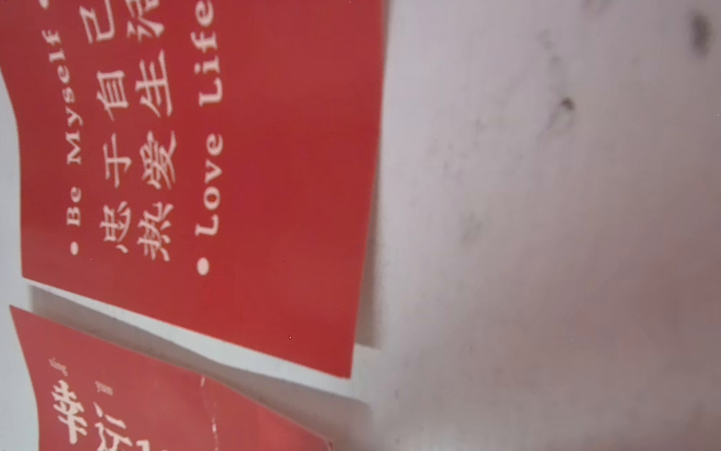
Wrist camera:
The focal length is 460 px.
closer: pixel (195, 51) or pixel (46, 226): Pixel (195, 51)
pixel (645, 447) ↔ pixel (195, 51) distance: 11.6 cm
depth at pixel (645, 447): 7.0 cm
